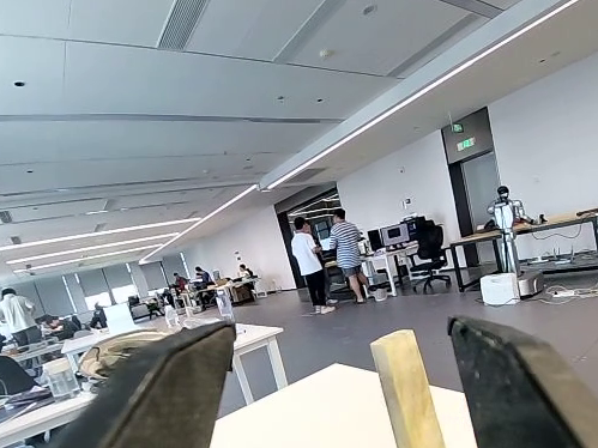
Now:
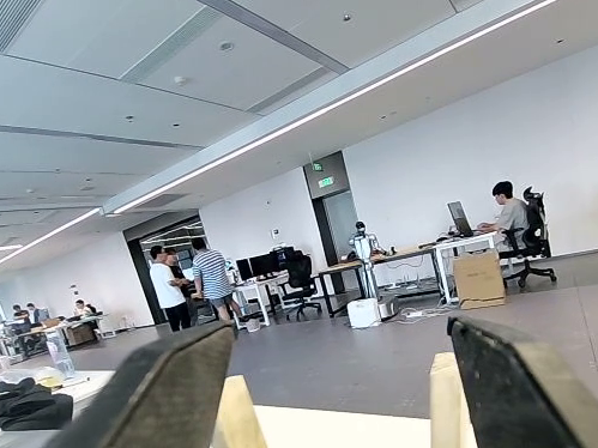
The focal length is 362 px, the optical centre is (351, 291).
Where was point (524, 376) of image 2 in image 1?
on the gripper
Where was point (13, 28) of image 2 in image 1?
[188, 23]
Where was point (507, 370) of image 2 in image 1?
on the gripper
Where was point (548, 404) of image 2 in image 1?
on the gripper
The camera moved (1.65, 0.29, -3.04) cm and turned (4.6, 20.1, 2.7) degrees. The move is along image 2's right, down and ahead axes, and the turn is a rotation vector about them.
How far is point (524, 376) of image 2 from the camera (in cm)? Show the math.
In image 1: it moves with the camera, so can't triangulate
Estimated depth ~ 6.4 cm
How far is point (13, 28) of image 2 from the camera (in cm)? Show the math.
In image 1: (188, 23)
Lens distortion: too large to triangulate
Estimated depth ~ 183.8 cm
